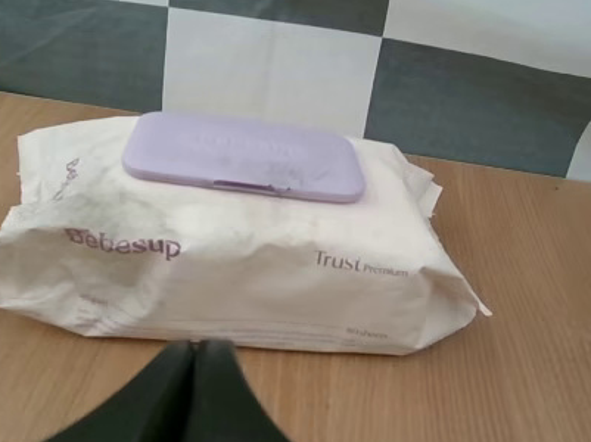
Estimate the distance between the camera and the lilac lid at (243, 158).

About 26.1 centimetres

Estimate the distance between the camera and pixel (481, 146).

About 43.8 centimetres

Estimate the distance between the camera and pixel (579, 360).

About 29.6 centimetres

Estimate the distance between the camera and pixel (258, 55).

About 42.1 centimetres

Estimate the distance between the camera and pixel (425, 293).

About 25.1 centimetres

Estimate the distance between the camera and pixel (392, 196).

About 26.8 centimetres

Measure the lilac lid at (243, 158) to pixel (146, 212), straight line.

About 5.2 centimetres

